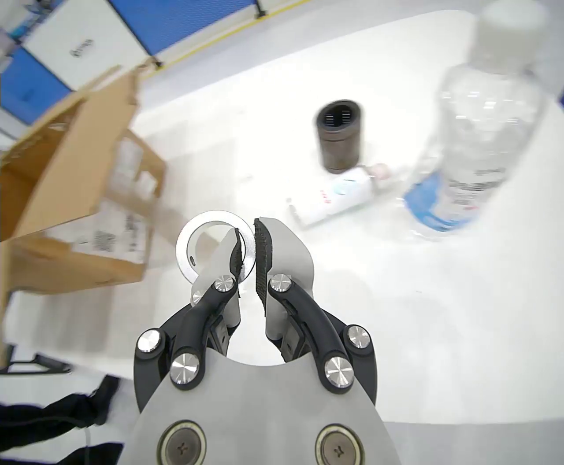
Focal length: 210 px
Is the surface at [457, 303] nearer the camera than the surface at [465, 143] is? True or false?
False
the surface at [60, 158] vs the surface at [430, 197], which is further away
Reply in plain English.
The surface at [60, 158], I'd say.
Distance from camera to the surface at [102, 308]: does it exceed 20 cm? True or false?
True
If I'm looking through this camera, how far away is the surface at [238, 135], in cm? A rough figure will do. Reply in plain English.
Close to 40 cm.
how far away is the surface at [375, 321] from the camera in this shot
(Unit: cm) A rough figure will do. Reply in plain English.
The surface at [375, 321] sits about 20 cm away.
